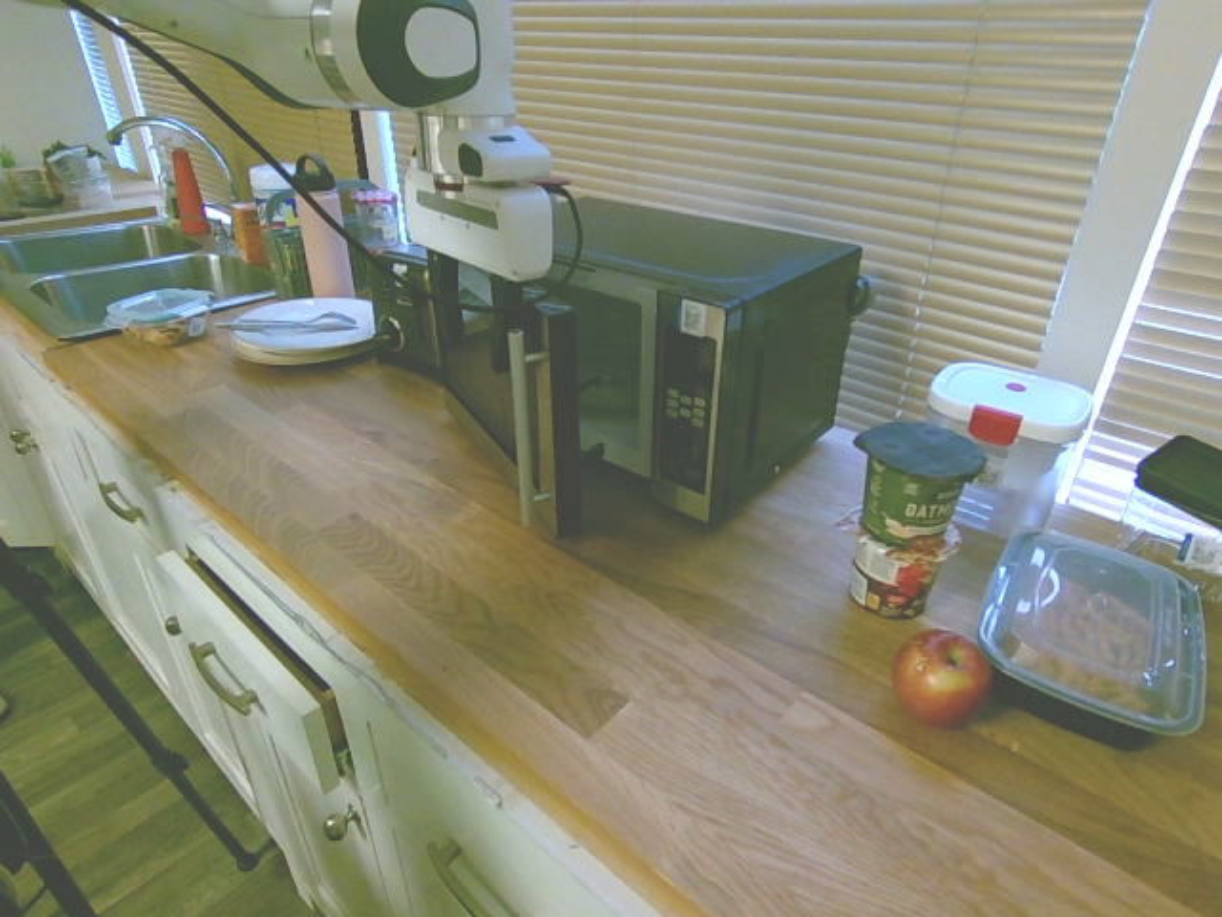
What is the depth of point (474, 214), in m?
0.65
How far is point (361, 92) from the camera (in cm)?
53.5
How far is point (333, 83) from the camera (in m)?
0.54
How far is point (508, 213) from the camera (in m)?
0.60
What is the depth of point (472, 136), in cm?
60.4
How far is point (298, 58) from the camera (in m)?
0.54
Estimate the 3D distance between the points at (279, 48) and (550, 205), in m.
0.22
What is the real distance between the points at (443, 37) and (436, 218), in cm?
18.7
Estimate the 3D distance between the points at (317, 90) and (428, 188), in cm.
14.5
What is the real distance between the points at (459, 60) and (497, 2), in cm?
7.4
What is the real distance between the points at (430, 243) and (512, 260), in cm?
14.5
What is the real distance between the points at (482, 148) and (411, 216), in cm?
17.0
